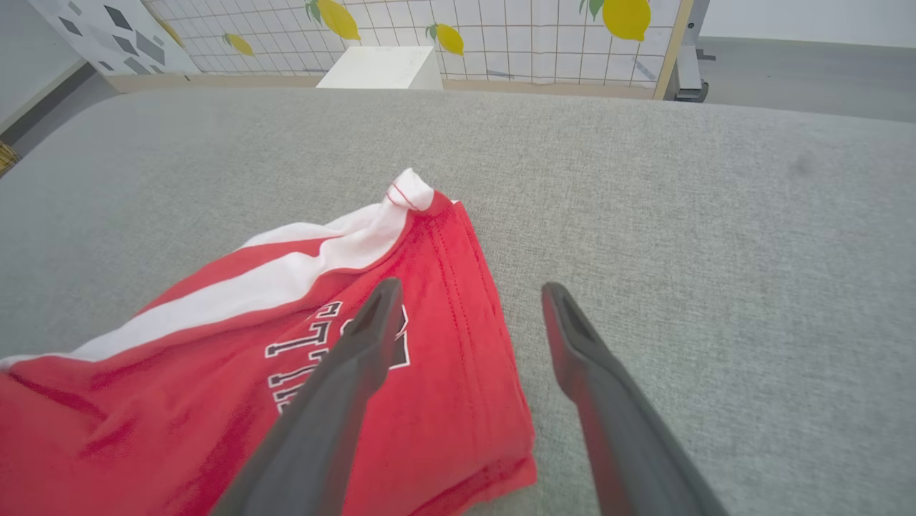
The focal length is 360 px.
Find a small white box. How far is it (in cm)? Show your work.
Location: (379, 68)
Edges: (331, 67), (439, 67)
Size in the image = 439 - 331 = 108 px
True size ≈ 24.0 cm
Distance from the camera = focal length · true size / size in the image = 360 · 24.0 / 108 = 80.0 cm
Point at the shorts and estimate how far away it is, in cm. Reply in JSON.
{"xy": [236, 373], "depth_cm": 14.1}
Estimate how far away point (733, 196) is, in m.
0.189
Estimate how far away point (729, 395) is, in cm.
13.8
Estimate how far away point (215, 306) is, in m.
0.164
